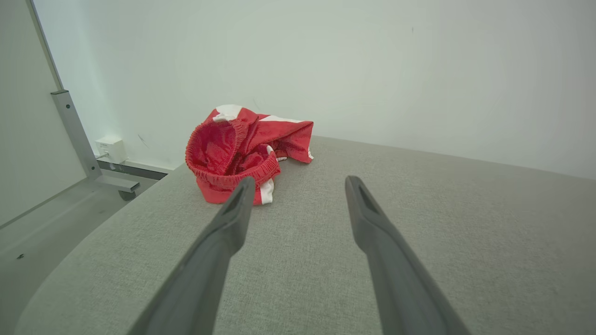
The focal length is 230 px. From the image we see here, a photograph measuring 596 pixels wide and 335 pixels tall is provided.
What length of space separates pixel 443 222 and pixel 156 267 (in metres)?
0.324

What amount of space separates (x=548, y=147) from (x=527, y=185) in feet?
1.207

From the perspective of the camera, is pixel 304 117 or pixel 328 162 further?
pixel 304 117

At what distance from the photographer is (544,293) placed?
0.199m

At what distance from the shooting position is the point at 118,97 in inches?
29.86

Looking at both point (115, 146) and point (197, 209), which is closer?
point (197, 209)

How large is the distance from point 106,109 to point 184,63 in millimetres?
397

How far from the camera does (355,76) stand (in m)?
0.591

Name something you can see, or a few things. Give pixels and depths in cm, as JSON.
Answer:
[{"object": "metal frame post", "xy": [75, 135], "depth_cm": 69.9}, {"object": "garment", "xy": [242, 149], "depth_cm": 29.9}]

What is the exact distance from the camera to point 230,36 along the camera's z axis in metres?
0.605

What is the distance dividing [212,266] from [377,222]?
55mm

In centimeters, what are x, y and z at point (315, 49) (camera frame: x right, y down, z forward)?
(4.1, -33.9, 58.0)

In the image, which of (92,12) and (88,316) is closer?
(88,316)

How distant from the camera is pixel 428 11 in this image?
49.9 cm

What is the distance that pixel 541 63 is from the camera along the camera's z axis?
0.495 m

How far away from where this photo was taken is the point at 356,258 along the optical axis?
0.228 meters

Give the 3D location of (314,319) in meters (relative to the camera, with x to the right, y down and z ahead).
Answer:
(0.011, 0.117, 0.183)

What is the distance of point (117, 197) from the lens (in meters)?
0.815
